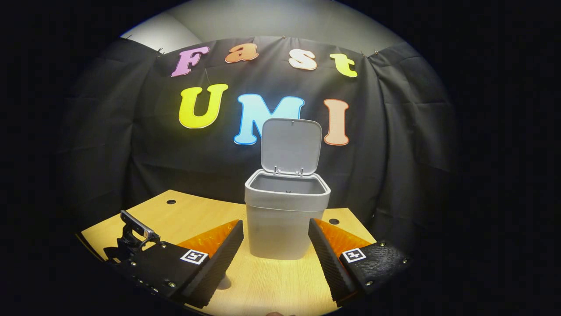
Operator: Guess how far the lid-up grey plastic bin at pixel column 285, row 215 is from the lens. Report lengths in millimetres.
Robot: about 285 millimetres
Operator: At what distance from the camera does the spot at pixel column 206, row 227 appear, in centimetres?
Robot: about 44.3 centimetres
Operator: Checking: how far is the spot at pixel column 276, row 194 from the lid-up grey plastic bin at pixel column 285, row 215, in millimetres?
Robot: about 63 millimetres
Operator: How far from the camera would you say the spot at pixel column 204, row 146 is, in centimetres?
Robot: about 65.5 centimetres
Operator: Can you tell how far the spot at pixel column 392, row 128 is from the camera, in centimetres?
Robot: about 62.4 centimetres
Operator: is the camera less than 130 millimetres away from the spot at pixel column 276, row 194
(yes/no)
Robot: no
